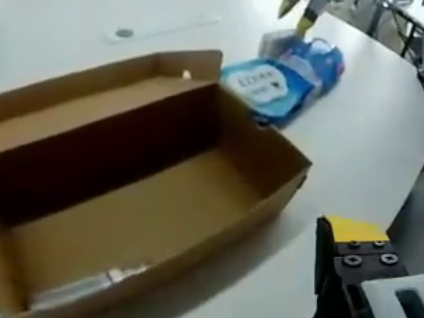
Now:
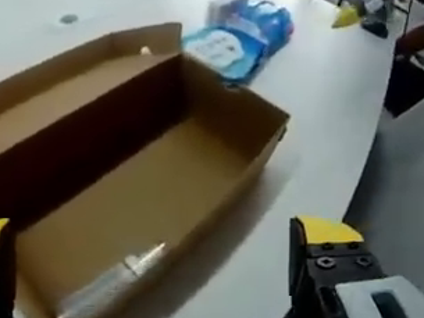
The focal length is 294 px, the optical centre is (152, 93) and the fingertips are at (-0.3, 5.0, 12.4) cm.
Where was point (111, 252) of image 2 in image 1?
[103, 260]
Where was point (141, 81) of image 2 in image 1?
[173, 103]
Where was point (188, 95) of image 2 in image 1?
[221, 124]
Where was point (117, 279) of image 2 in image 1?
[96, 286]
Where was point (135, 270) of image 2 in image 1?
[116, 281]
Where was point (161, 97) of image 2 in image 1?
[192, 122]
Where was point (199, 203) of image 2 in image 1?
[203, 232]
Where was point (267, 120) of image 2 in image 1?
[289, 164]
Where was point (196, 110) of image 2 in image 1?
[224, 141]
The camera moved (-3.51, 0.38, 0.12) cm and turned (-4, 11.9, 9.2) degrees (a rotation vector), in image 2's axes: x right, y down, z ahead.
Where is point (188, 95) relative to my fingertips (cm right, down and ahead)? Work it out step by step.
In image 1: (221, 124)
Lens distortion: small
Corrected for the turn = (221, 124) rotated by (4, -11.9, -9.2) degrees = (161, 97)
Disparity in x = 161 - 188 = -27 px
Pixels from centre = 161 - 152 = 9 px
Depth = (focal length * move right - pixels from centre * move ahead) / disparity = (294 * (-3.51) - 9 * 0.12) / (-27) = (-1031.94 - 1.08) / (-27) = -1033.02 / (-27) = 38.3 cm
Right of the camera = (x - centre x) * depth / focal length = (188 - 152) * 38.3 / 294 = 4.7 cm
Down from the camera = (y - centre y) * depth / focal length = (95 - 93) * 38.3 / 294 = 0.3 cm
Offset = (right, down, depth) - fingertips = (4.7, 0.3, 38.3) - (-0.3, 5.0, 12.4) = (5.0, -4.7, 25.9) cm
Between the fingers? no
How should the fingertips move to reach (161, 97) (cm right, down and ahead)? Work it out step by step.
In image 1: (192, 122)
Lens distortion: small
Corrected for the turn = (192, 122) rotated by (4, -11.9, -9.2) degrees = (133, 99)
Disparity in x = 133 - 161 = -28 px
Pixels from centre = 133 - 152 = -19 px
Depth = (focal length * move right - pixels from centre * move ahead) / disparity = (294 * (-3.51) - (-19) * 0.12) / (-28) = (-1031.94 - (-2.28)) / (-28) = -1029.66 / (-28) = 36.8 cm
Right of the camera = (x - centre x) * depth / focal length = (161 - 152) * 36.8 / 294 = 1.1 cm
Down from the camera = (y - centre y) * depth / focal length = (97 - 93) * 36.8 / 294 = 0.5 cm
Offset = (right, down, depth) - fingertips = (1.1, 0.5, 36.8) - (-0.3, 5.0, 12.4) = (1.4, -4.5, 24.4) cm
Between the fingers? no
